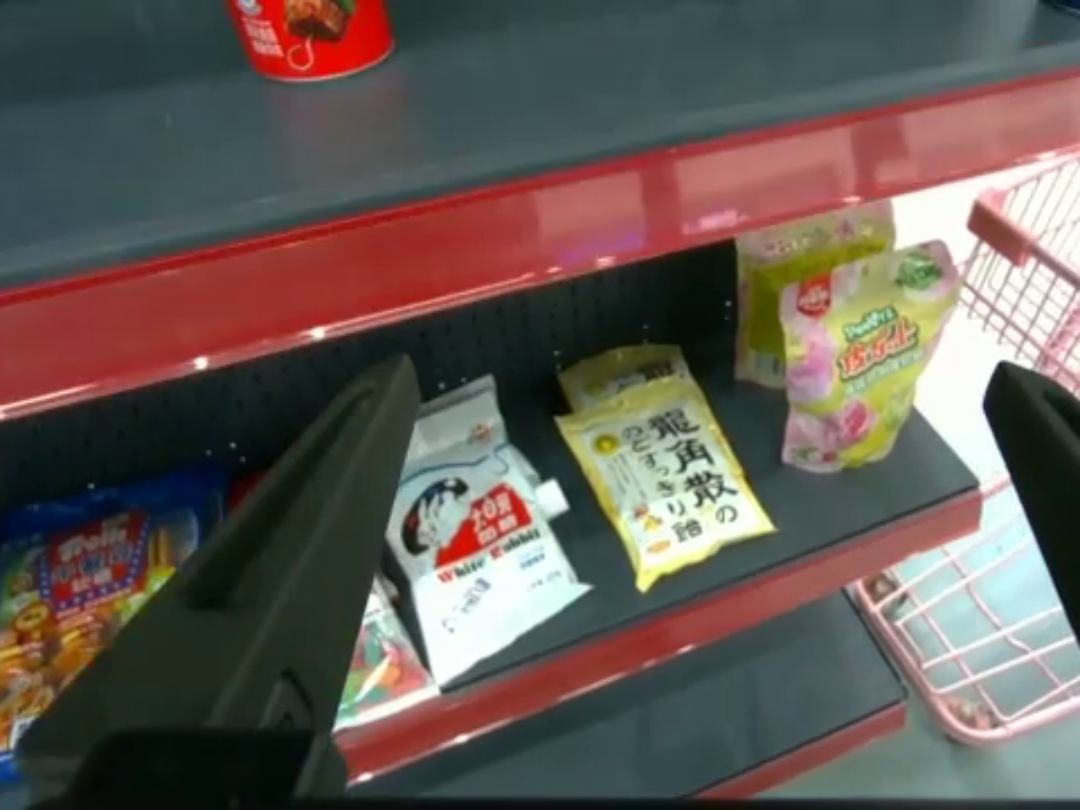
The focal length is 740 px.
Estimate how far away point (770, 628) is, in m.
1.01
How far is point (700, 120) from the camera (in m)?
0.29
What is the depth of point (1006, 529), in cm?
125.0
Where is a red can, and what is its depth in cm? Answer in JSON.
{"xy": [316, 41], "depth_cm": 32.6}
